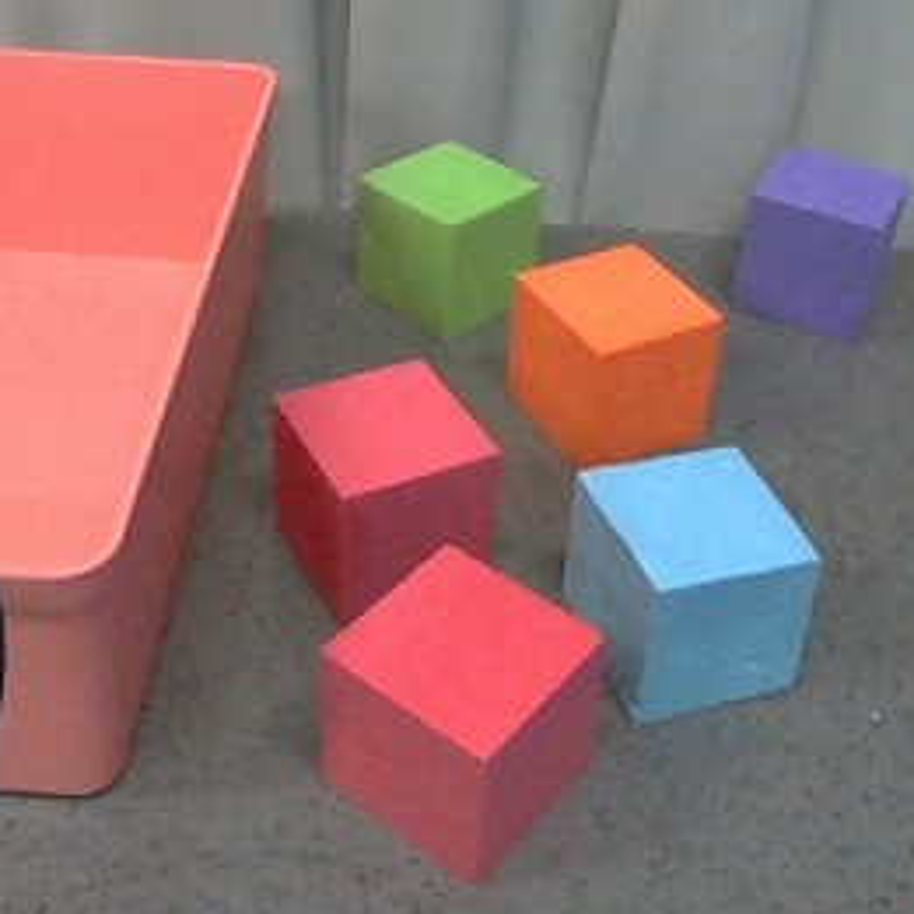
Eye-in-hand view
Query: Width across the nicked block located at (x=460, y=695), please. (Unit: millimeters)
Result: 82 mm
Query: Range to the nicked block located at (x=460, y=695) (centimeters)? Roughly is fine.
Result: 38 cm
